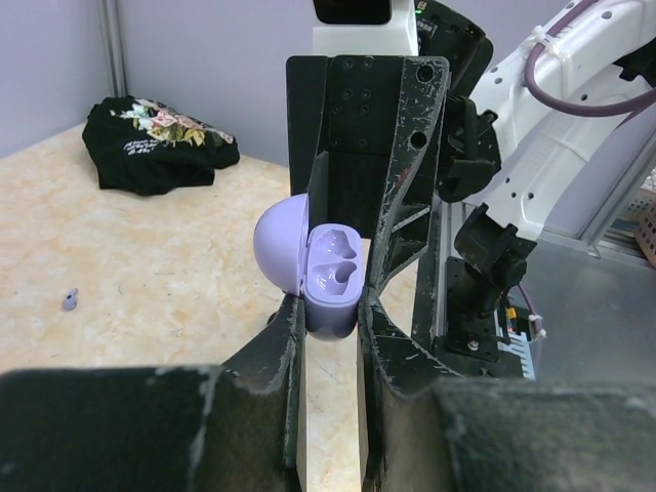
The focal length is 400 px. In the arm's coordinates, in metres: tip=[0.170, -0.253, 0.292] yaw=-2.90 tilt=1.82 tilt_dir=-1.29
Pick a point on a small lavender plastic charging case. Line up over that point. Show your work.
Small lavender plastic charging case: pixel (318, 263)
Where the gripper would land: (335, 298)
Offset right in the image ~ -0.009 m
Offset up in the image ~ -0.002 m
Image right, in the arm's axes = (cos(yaw), sin(yaw)) = (cos(-2.90), sin(-2.90)) = (-0.971, -0.239)
Image up, in the arm's axes = (-sin(yaw), cos(yaw)) = (0.239, -0.971)
Move = offset right * image right + offset up * image up = -0.009 * (-0.971, -0.239) + (-0.002) * (0.239, -0.971) = (0.008, 0.004) m
Target = tip + move = (0.170, -0.253) + (0.008, 0.004) = (0.178, -0.249) m
Length of the move = sqrt(0.008**2 + 0.004**2) = 0.009 m
Lined up before the move (within 0.02 m)? 0.009 < 0.02, so yes
